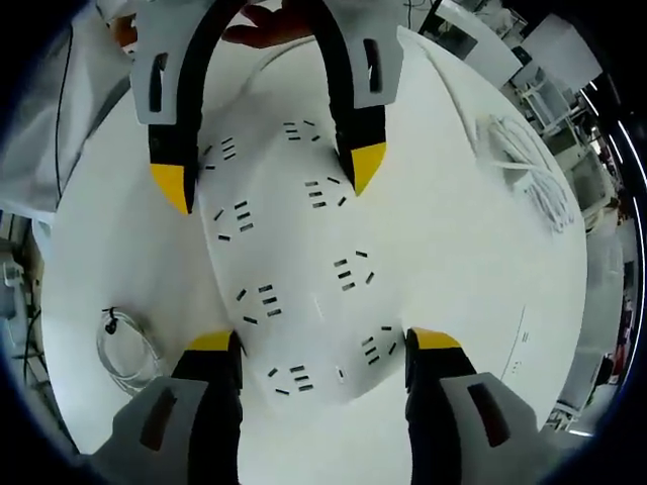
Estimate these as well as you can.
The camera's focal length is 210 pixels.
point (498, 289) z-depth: 15.9 centimeters
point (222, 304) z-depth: 12.3 centimeters
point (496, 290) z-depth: 15.8 centimeters
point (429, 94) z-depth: 19.1 centimeters
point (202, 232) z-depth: 12.8 centimeters
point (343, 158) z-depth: 11.6 centimeters
